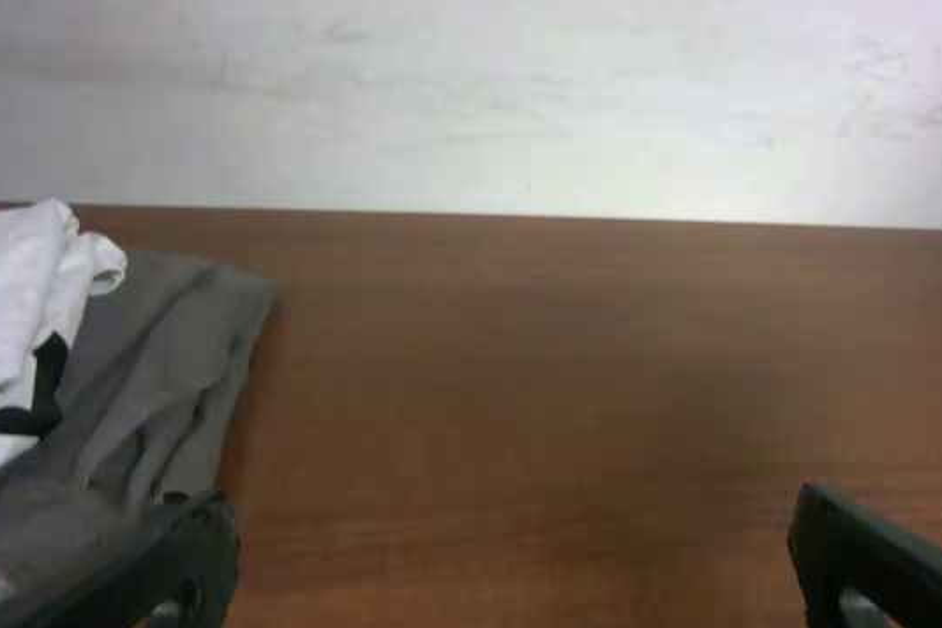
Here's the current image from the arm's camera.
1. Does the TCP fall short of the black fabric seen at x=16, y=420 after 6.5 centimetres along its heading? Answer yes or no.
Yes.
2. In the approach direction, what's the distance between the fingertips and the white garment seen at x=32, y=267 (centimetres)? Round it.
20
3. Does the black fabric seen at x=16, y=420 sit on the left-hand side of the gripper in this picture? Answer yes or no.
Yes.
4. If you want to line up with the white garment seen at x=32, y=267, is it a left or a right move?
left
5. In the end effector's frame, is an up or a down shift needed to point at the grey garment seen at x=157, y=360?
down
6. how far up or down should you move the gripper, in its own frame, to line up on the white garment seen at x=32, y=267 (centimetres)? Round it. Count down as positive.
3
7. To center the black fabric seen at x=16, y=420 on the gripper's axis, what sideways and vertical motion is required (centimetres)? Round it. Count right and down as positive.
[-21, 7]
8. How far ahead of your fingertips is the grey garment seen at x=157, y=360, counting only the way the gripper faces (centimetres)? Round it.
19
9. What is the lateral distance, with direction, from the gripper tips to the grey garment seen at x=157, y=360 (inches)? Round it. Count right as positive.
-8
